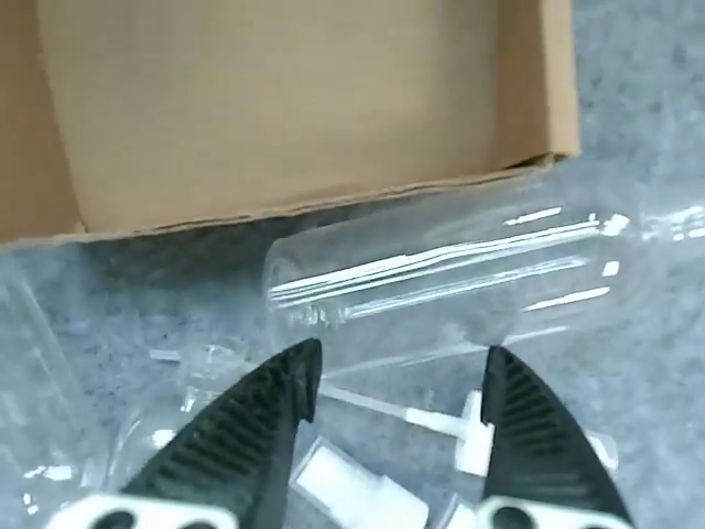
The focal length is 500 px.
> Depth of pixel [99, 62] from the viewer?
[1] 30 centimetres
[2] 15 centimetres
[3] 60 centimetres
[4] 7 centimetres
2
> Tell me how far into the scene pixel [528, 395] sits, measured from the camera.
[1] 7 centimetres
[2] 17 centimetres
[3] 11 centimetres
3
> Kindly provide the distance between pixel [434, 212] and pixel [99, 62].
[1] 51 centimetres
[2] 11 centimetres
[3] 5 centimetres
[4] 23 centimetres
2
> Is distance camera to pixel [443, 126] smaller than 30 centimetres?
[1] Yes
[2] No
1
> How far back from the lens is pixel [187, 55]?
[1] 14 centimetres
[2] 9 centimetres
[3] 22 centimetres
1
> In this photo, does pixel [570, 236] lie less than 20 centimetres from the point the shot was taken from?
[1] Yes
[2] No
1
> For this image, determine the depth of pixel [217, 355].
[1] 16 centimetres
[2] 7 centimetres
1
